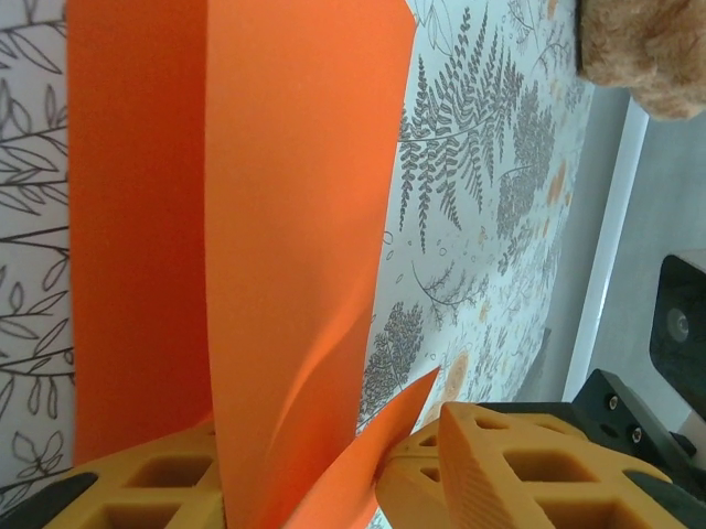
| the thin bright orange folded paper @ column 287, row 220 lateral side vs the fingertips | left |
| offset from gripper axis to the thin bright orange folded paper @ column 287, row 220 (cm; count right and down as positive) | [-2, -4] |
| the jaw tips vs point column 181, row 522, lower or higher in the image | higher |
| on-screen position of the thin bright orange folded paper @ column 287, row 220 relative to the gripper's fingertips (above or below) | above |
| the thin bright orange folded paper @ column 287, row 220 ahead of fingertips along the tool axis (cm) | 2 |
